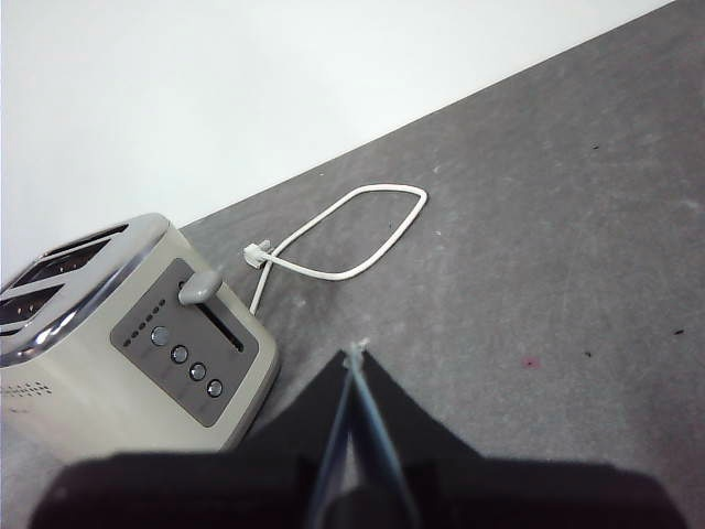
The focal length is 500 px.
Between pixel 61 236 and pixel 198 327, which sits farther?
pixel 61 236

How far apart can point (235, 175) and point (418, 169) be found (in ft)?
1.230

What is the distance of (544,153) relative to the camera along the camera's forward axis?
51.8 centimetres

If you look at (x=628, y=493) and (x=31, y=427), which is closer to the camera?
(x=628, y=493)

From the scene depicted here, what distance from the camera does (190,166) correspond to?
86.8cm

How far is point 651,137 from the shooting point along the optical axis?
1.479 ft

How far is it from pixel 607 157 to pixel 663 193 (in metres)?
0.083

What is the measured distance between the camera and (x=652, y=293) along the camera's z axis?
1.080 ft

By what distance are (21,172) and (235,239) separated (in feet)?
1.498

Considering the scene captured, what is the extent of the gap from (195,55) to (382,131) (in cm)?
30.2

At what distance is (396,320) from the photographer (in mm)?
439

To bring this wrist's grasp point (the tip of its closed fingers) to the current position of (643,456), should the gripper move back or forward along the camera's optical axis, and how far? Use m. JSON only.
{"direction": "forward", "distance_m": 0.126}

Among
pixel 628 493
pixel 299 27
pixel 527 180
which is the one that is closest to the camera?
pixel 628 493

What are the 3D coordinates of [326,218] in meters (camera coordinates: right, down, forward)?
(-0.047, -0.060, 0.668)

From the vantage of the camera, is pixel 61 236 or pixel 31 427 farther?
pixel 61 236

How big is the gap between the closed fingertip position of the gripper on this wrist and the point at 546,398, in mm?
220

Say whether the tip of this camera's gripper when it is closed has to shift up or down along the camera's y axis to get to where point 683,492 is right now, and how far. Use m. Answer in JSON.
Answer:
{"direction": "down", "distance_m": 0.084}

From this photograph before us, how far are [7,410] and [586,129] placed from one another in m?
0.573

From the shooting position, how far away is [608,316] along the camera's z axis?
1.092ft

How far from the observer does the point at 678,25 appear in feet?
1.898

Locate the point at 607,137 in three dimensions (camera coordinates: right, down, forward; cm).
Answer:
(23.9, -12.2, 48.5)

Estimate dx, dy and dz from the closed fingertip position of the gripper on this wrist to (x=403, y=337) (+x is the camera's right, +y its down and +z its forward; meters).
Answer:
(0.036, 0.037, 0.283)

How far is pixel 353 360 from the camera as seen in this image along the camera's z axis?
121 millimetres

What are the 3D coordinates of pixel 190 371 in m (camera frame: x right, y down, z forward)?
(-0.127, 0.080, 0.368)

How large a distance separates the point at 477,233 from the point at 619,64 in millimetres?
297

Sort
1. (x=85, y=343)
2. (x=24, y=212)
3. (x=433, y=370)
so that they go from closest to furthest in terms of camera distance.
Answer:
1. (x=85, y=343)
2. (x=433, y=370)
3. (x=24, y=212)

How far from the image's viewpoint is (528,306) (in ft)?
1.226
